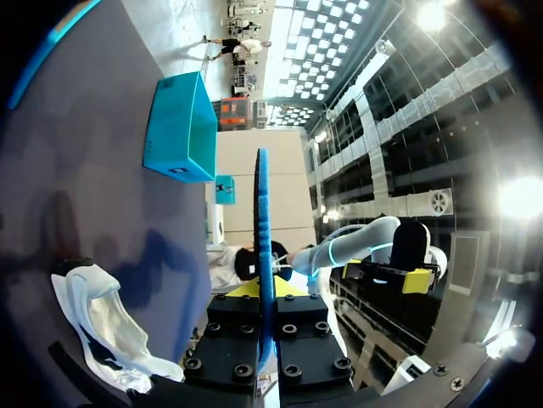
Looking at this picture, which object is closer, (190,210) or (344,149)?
(190,210)

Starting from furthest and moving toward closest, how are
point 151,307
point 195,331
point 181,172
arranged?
point 195,331, point 181,172, point 151,307

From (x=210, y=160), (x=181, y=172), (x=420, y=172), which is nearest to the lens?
(x=181, y=172)

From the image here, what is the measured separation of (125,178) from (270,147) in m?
2.555

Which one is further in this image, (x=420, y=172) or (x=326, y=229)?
(x=326, y=229)

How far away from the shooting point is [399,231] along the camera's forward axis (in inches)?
9.30

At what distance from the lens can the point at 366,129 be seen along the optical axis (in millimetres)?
4455

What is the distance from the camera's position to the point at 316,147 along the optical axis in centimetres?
746.9

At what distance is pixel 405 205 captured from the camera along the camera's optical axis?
3377mm

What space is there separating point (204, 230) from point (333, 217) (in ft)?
20.104

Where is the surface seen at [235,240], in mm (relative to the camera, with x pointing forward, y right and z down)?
(2300, -451, 429)

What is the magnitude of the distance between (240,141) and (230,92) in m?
4.660

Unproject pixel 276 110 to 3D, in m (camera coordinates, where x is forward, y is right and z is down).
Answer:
(6.850, 0.270, -4.178)

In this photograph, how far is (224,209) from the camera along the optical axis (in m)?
2.396

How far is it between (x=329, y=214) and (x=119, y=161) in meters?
6.959

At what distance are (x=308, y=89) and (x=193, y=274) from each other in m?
7.772

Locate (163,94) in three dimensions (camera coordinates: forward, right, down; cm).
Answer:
(38.5, -31.7, -33.7)

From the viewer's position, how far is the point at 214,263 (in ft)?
5.414

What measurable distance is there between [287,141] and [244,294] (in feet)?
9.433

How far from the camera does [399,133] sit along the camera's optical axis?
3.305 metres

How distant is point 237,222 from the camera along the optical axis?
2.364m

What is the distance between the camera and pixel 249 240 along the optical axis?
231.6cm

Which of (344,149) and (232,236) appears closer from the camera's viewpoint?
(232,236)
